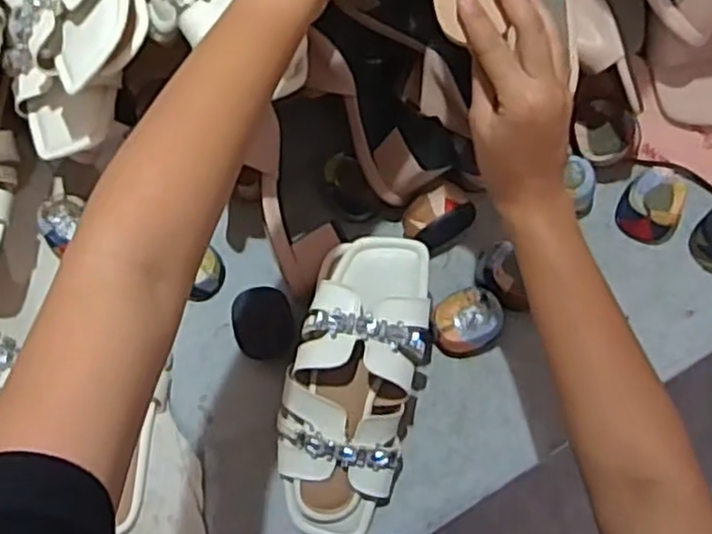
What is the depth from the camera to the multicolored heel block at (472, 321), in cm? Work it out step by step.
Edge pixels: (432, 321), (503, 321)
Actual size parallel to the image plane: about 6.2 cm
Size in pixels = 503 - 432 = 71 px
Focal length: about 710 px
Depth = focal length * actual size / size in pixels = 710 * 6.2 / 71 = 62.0 cm
